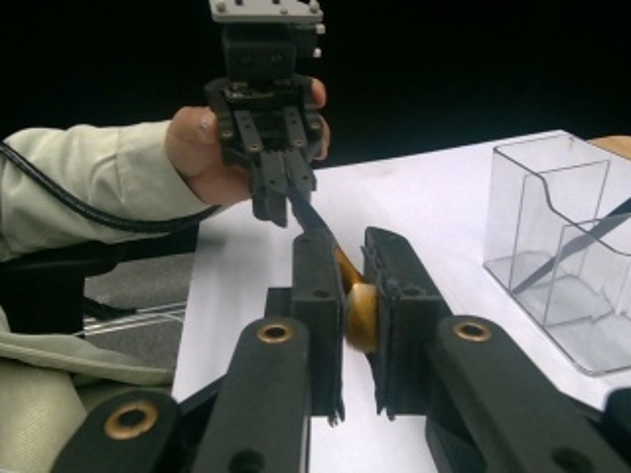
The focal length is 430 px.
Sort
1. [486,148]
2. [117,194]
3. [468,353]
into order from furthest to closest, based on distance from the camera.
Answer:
[486,148] → [117,194] → [468,353]

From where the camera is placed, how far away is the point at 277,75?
284 millimetres

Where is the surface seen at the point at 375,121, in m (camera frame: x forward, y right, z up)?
(1.083, 0.151, 0.291)

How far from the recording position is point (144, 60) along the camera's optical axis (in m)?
1.055

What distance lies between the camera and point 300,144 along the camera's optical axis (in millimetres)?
247

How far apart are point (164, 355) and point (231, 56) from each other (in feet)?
3.877

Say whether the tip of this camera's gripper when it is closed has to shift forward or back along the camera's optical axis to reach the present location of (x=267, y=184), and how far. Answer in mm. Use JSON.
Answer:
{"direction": "forward", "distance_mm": 106}

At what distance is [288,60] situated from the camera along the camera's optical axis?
0.909ft

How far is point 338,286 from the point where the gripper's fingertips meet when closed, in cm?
3.1

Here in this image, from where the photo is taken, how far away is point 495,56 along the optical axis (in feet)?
3.411

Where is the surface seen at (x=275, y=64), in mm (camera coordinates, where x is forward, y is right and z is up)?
(276, -26, 112)

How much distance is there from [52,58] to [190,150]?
983mm

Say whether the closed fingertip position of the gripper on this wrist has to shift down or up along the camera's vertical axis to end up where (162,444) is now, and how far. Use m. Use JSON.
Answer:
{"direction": "down", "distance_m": 0.019}

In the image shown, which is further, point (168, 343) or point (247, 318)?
point (168, 343)

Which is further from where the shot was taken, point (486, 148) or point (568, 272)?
point (486, 148)

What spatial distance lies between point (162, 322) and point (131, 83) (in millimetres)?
741

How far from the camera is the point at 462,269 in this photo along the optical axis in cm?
35.7

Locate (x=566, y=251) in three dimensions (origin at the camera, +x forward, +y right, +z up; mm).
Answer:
(247, 144, -8)

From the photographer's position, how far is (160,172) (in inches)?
13.67

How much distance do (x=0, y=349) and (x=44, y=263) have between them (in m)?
0.146

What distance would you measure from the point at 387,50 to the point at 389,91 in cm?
9.5

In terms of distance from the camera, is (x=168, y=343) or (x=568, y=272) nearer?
(x=568, y=272)

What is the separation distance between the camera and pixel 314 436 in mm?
239

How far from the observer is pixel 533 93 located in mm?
1102

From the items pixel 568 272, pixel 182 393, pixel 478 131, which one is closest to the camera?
pixel 568 272

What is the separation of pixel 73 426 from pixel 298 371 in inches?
11.32

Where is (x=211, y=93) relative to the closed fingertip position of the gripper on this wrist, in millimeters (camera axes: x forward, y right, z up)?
(167, -75, 100)
